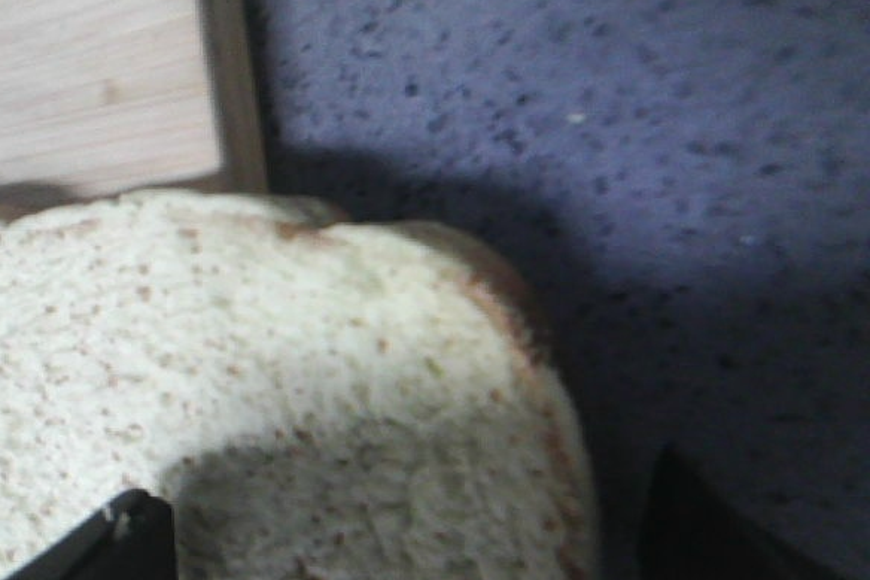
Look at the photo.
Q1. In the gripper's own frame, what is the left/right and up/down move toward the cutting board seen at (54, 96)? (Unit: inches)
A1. left: 2.7, up: 2.5

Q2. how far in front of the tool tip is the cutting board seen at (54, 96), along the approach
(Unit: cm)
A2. 5.6

